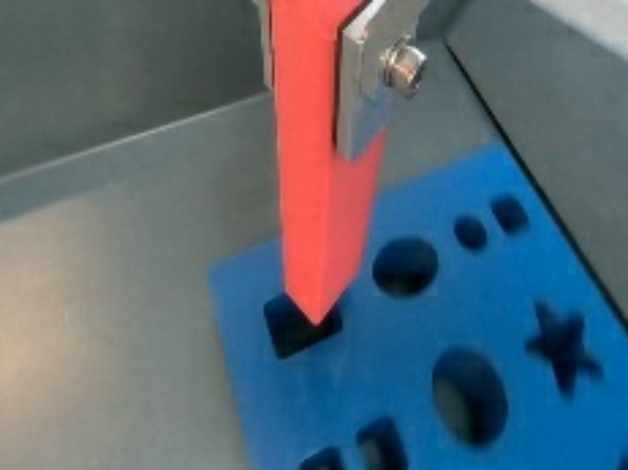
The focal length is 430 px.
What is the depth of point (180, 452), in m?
0.264
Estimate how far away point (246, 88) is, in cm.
39.5
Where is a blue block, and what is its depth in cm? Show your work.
Pixel: (474, 376)
Opposite edges: (243, 419), (621, 328)
Apparent size = √((621 - 243)² + (419 - 328)²) = 389 px
Actual size ≈ 23.2 cm
Depth = focal length × actual size / apparent size = 430 × 23.2 / 389 = 25.6 cm
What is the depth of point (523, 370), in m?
0.245
